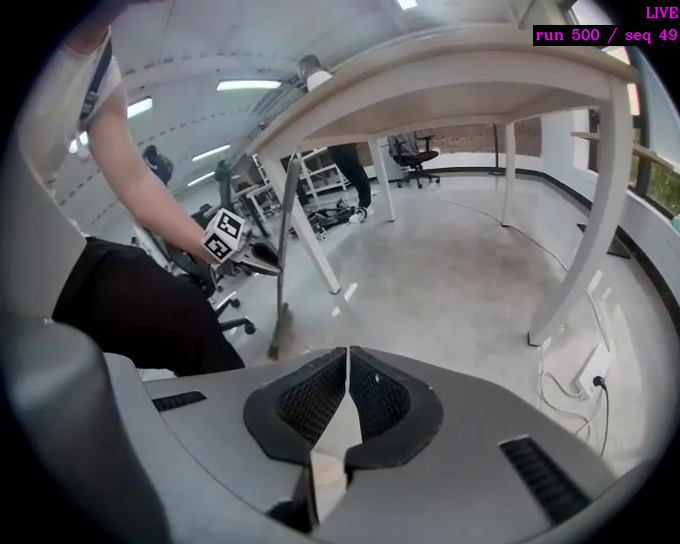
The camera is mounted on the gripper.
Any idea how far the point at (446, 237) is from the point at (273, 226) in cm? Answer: It's about 262.5 cm.
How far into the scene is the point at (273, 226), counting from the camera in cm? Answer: Estimated at 262.2 cm.
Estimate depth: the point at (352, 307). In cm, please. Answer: I'd say 73.6 cm.
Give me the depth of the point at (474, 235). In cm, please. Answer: I'd say 85.3 cm.
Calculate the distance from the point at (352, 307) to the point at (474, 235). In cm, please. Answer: Roughly 89.2 cm.
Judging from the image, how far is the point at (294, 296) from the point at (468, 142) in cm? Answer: Roughly 345.6 cm in a straight line.
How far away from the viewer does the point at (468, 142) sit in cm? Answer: Depth: 188.0 cm.
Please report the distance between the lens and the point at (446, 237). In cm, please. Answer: Close to 92.1 cm.
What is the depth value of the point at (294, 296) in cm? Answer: Maybe 91.9 cm.
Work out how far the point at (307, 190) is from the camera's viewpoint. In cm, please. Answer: It's roughly 375.3 cm from the lens.
